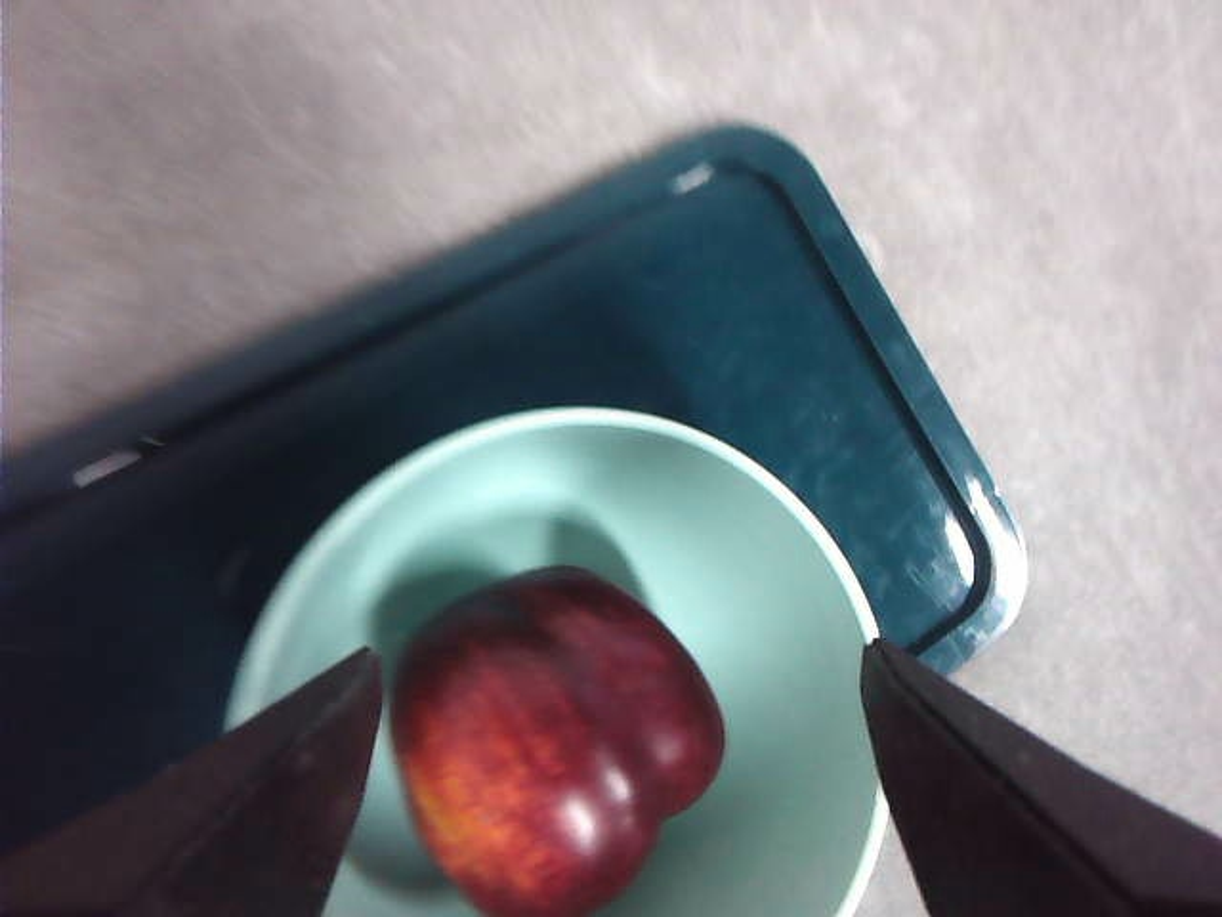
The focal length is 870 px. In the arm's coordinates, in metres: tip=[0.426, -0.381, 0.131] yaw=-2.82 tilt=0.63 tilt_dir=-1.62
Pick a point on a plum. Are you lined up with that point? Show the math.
Plum: at (556, 736)
Spot straight below the gripper: (572, 665)
Offset right in the picture ≈ -0.003 m
Offset up in the picture ≈ -0.013 m
Picture right, in the arm's axes = (cos(yaw), sin(yaw)) = (cos(-2.82), sin(-2.82)) = (-0.949, -0.316)
Picture up, in the arm's axes = (-sin(yaw), cos(yaw)) = (0.316, -0.949)
Move = offset right × picture right + offset up × picture up = -0.003 × (-0.949, -0.316) + (-0.013) × (0.316, -0.949) = (-0.001, 0.013) m
Target = tip + move = (0.426, -0.381) + (-0.001, 0.013) = (0.425, -0.368) m
Distance to move = √((-0.001)² + 0.013²) = 0.013 m
Lined up (within 0.02 m)? 0.013 < 0.02, so yes
